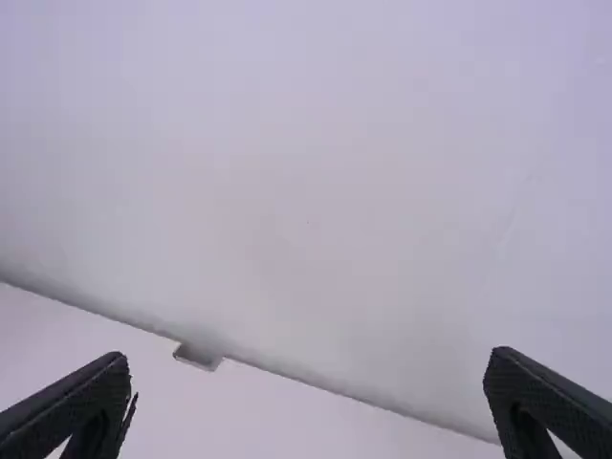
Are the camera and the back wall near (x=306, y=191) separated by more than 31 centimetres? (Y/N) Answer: Y
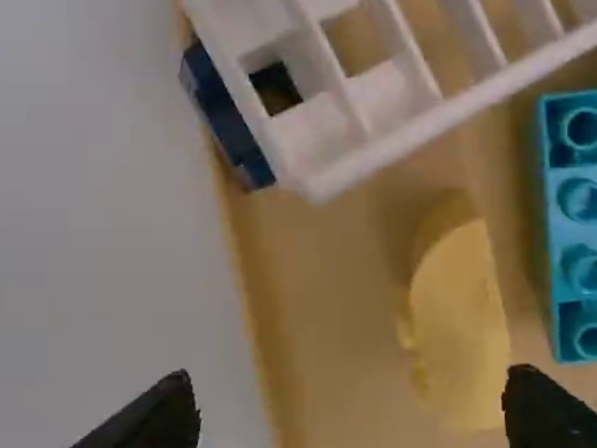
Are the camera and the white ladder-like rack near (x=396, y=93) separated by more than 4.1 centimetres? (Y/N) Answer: Y
